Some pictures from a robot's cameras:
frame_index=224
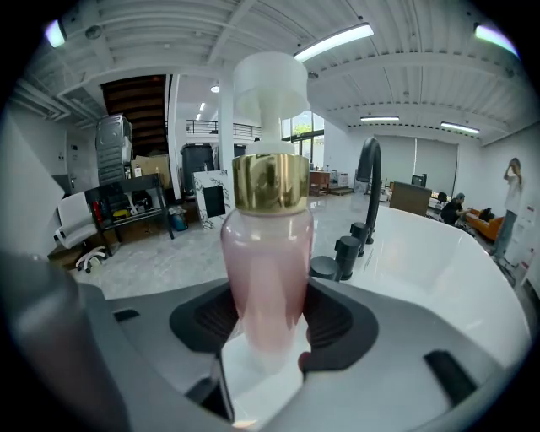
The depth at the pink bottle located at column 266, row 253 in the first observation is 6 cm.
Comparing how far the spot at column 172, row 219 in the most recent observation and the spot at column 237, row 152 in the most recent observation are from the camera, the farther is the spot at column 237, row 152 in the most recent observation.
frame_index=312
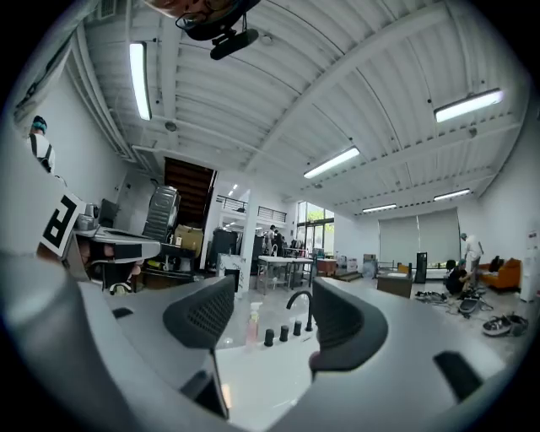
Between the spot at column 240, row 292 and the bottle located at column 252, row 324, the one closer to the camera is the bottle located at column 252, row 324.
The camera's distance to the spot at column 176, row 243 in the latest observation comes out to 206 cm.
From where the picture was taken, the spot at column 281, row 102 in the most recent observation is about 141 cm away.
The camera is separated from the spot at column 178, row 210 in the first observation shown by 161 cm.
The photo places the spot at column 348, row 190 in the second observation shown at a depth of 365 cm.
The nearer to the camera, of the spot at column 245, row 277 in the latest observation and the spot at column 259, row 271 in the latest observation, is the spot at column 245, row 277 in the latest observation.
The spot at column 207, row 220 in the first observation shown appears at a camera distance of 173 cm.
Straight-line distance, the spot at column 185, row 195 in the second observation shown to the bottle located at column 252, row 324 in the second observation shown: 408 cm.
